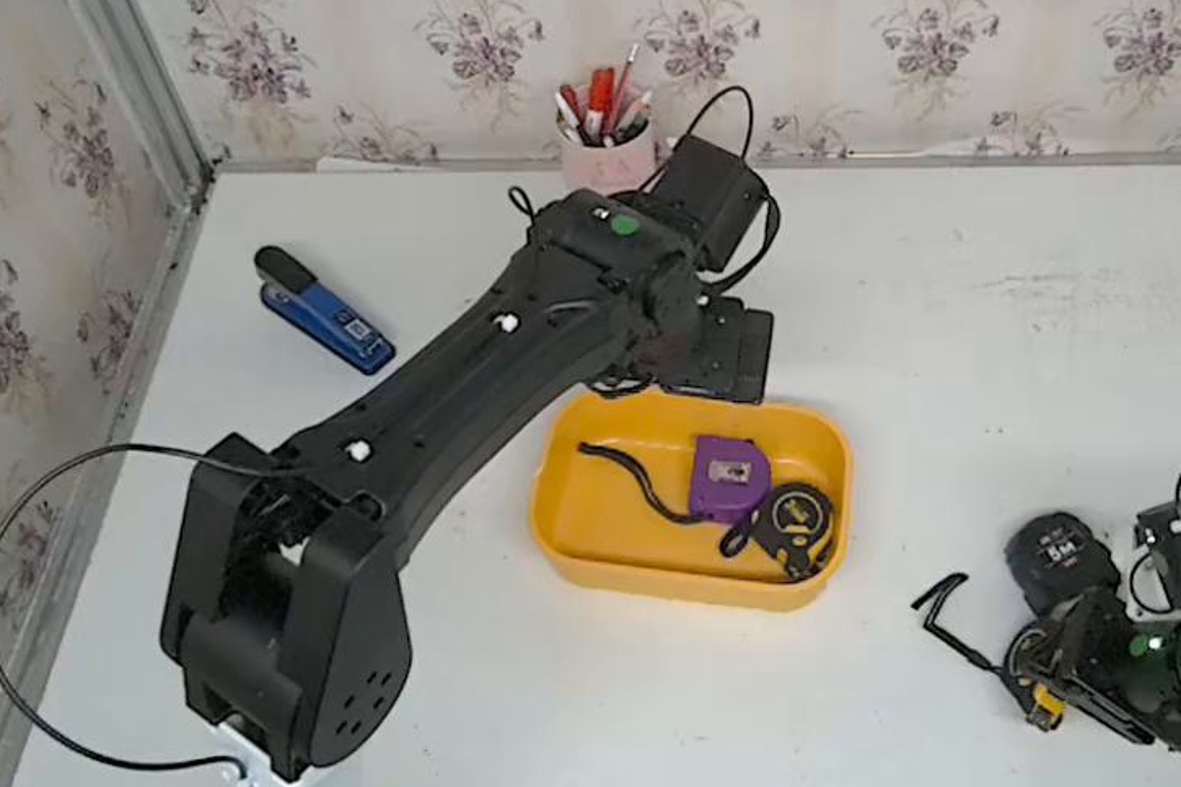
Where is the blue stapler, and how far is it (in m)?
(298, 298), 1.077 m
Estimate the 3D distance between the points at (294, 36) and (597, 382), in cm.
57.3
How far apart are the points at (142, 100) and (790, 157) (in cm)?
64.9
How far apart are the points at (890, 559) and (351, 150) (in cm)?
70.0
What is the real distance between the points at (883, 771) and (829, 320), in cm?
39.9
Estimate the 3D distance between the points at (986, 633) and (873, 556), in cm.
10.4
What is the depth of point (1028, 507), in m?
0.967
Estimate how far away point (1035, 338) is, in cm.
109.7
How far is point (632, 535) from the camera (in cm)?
96.3
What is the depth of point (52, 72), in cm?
104.1
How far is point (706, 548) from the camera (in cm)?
95.1
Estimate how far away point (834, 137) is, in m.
1.258
